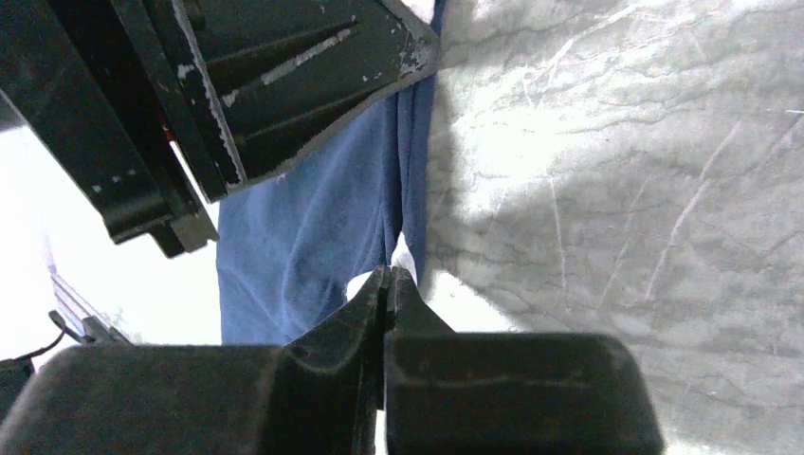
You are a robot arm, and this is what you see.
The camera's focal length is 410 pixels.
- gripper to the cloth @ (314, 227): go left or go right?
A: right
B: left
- B
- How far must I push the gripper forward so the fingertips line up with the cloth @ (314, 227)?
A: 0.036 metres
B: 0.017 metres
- A
